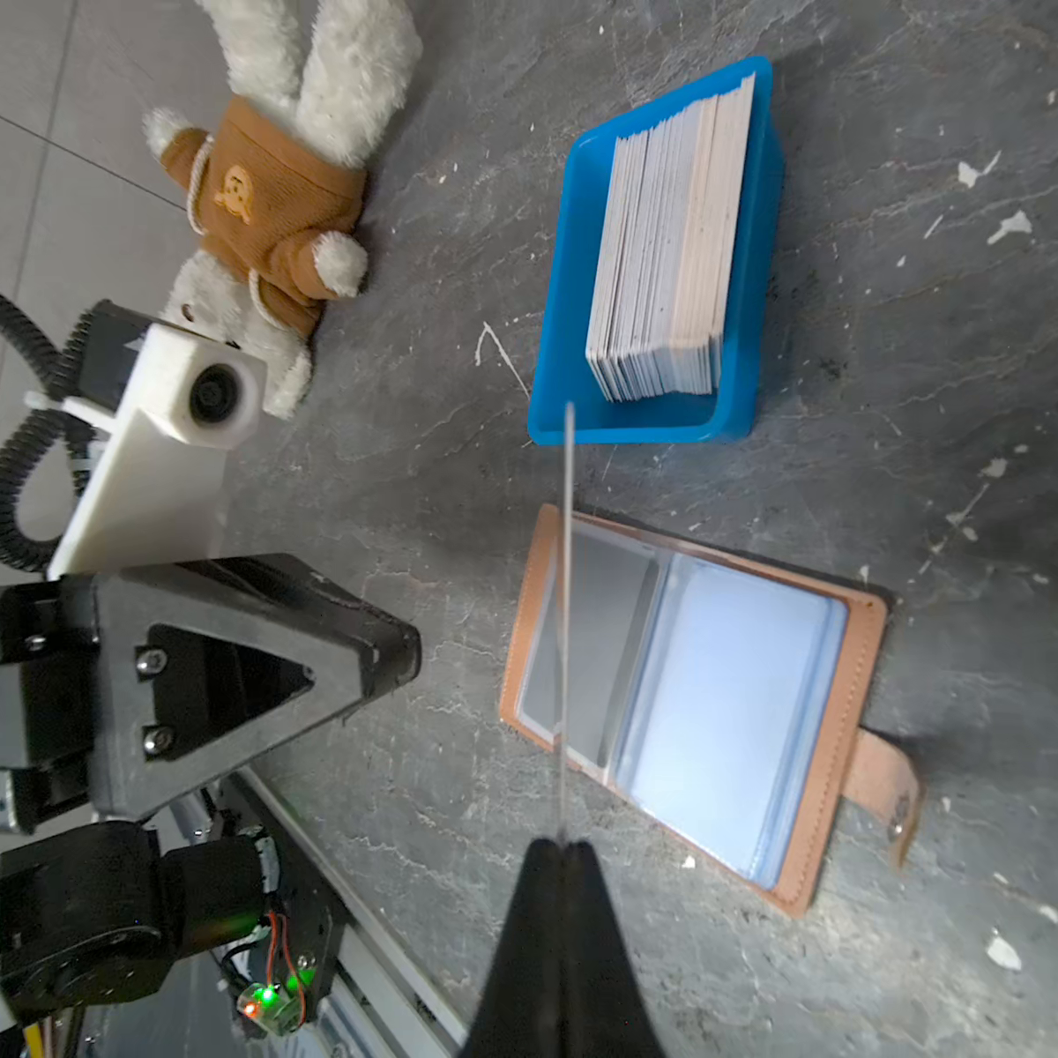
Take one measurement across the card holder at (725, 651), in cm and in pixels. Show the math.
Actual size ≈ 13.5 cm
Edges: (570, 680), (915, 778)
Apparent size = √((915 − 570)² + (778 − 680)²) = 359 px
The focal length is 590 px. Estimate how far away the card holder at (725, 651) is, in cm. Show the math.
Distance from the camera = focal length × actual size / apparent size = 590 × 13.5 / 359 = 22.2 cm
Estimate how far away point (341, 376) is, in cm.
47.3
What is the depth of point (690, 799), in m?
0.225
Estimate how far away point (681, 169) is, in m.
0.215
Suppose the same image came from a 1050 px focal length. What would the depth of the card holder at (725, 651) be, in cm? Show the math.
Distance from the camera = focal length × actual size / apparent size = 1050 × 13.5 / 359 = 39.5 cm
